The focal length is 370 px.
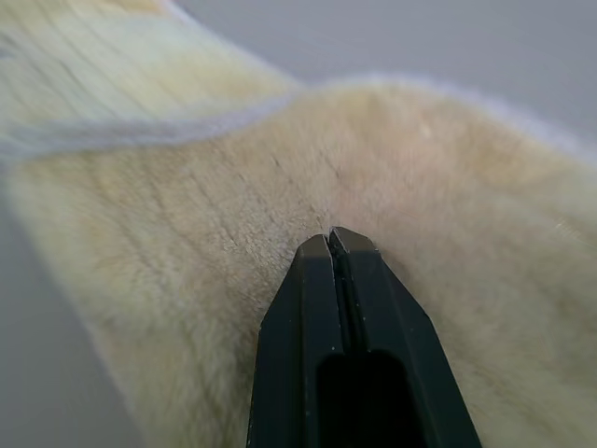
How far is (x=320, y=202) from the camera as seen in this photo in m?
0.102

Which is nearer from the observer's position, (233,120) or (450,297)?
(450,297)

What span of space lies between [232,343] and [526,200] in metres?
0.078

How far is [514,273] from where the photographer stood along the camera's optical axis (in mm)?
83

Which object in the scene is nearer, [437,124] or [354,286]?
[354,286]

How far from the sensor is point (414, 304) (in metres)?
0.067

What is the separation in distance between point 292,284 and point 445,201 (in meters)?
0.049

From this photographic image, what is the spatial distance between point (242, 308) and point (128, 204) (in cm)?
4.0

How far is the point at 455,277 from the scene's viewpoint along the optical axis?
8.5cm

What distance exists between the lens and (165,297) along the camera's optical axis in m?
0.082

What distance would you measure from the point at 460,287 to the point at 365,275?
2.9 cm

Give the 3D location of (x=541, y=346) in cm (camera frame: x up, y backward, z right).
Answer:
(-2.6, -7.5, 5.1)

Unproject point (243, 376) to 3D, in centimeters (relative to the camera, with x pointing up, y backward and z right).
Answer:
(-3.0, -7.1, -1.0)

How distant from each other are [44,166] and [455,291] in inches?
4.38

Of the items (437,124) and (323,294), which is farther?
(437,124)

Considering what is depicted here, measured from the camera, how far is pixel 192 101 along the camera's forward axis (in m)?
0.121

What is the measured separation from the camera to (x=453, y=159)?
0.334 ft

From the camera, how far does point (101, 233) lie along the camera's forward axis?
0.089 metres

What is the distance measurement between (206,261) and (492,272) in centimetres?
6.8

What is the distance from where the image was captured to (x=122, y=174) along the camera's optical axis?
3.96 inches

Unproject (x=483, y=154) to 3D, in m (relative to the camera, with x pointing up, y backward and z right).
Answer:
(0.019, -0.101, 0.052)
